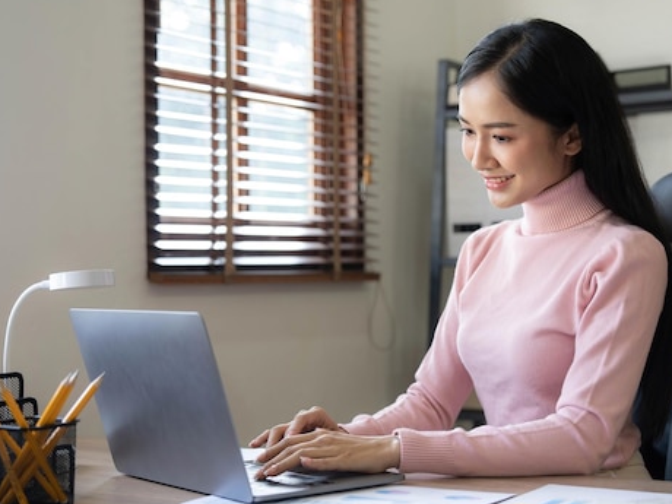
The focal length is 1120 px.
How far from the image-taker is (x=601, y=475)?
149 centimetres

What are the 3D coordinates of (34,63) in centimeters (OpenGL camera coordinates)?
(-71, 44, -266)

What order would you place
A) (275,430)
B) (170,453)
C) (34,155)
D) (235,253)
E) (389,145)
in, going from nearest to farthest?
(170,453), (275,430), (34,155), (235,253), (389,145)

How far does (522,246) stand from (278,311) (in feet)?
5.61

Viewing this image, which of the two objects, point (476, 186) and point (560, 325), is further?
point (476, 186)

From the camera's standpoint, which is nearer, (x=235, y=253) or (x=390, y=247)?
(x=235, y=253)

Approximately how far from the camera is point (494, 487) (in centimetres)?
133

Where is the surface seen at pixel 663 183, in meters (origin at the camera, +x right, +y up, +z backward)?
(0.60, 0.12, -2.03)

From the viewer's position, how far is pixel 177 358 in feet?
3.95

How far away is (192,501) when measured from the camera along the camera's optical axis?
4.06ft

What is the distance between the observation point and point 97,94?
2816 millimetres

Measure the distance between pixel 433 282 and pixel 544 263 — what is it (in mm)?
2118

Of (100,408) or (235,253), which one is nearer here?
(100,408)

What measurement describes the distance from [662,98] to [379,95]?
3.08 feet

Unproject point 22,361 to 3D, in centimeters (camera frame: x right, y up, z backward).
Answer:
(-73, -25, -261)

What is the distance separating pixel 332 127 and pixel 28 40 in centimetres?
123

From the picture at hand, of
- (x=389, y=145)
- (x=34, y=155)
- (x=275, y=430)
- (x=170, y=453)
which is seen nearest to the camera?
(x=170, y=453)

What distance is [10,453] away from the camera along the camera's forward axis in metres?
1.20

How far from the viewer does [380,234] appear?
12.6ft

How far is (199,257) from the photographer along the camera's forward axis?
3130 mm

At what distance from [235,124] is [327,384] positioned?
920 millimetres

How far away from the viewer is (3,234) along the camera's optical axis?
256cm

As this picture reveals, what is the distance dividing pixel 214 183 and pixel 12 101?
2.33 ft
